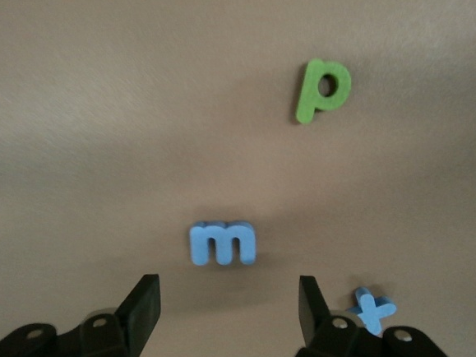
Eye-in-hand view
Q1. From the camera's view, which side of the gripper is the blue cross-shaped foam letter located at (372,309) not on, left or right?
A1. left

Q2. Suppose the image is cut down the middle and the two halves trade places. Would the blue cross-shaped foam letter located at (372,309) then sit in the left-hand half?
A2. yes

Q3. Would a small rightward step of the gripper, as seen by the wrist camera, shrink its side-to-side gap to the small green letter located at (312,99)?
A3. yes

